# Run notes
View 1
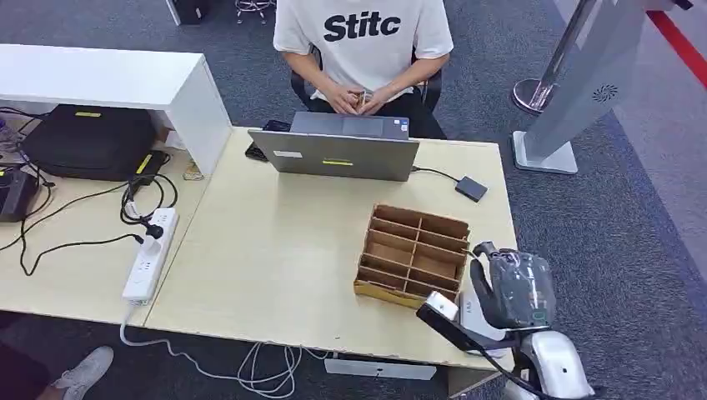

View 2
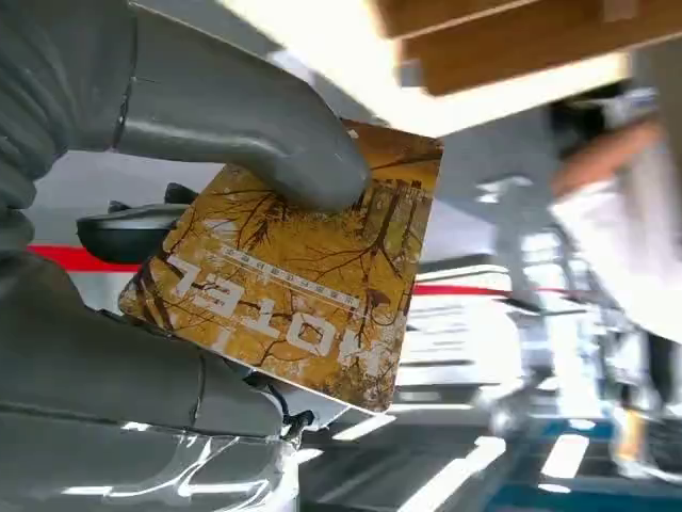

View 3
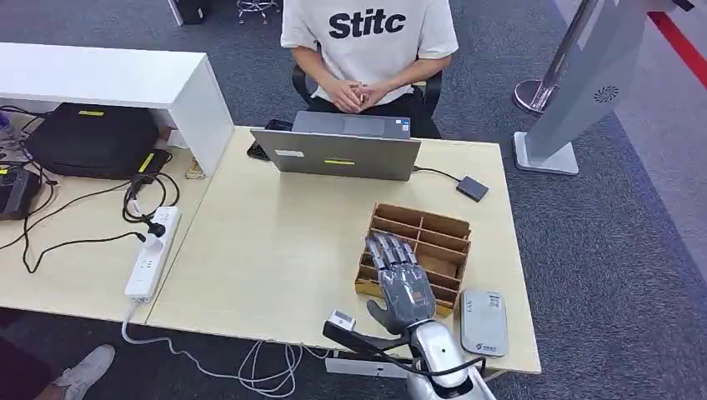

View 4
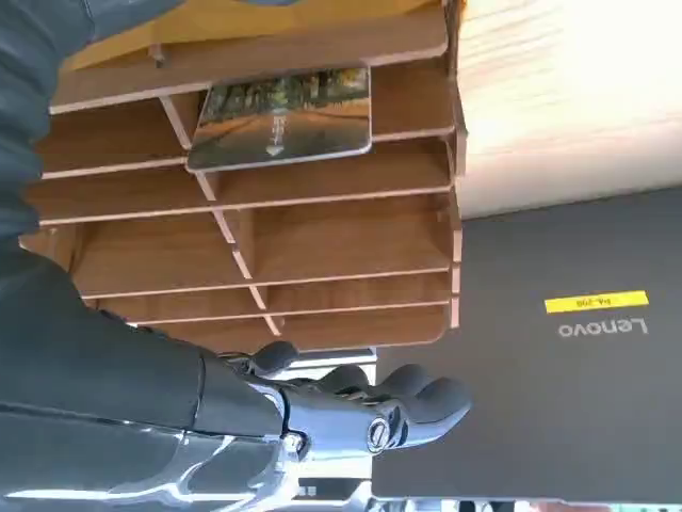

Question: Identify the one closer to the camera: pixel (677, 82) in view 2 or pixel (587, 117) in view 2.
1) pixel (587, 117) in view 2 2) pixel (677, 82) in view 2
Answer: 2

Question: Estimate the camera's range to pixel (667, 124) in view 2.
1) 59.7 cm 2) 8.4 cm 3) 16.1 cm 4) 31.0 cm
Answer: 4

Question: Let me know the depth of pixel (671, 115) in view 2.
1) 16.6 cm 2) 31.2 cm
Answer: 2

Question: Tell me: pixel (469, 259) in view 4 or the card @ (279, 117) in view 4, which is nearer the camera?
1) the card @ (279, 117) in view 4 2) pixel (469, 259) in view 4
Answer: 1

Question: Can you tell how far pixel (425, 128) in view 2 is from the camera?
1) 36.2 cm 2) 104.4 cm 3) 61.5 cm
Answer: 3

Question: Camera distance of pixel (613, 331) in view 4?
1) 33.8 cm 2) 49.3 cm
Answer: 1

